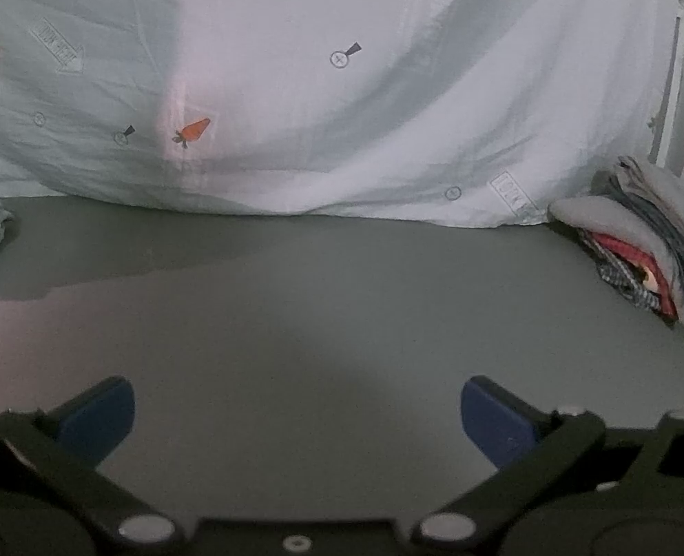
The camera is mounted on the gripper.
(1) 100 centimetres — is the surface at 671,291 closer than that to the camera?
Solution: Yes.
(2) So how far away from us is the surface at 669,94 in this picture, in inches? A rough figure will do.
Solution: ~32 inches.
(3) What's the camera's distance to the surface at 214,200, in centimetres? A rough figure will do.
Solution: ~87 centimetres.
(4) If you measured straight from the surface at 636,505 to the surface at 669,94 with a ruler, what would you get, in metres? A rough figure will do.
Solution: ~1.03 metres.
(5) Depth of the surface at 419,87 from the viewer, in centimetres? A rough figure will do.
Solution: ~79 centimetres.
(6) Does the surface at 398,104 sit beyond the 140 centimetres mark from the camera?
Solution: No.
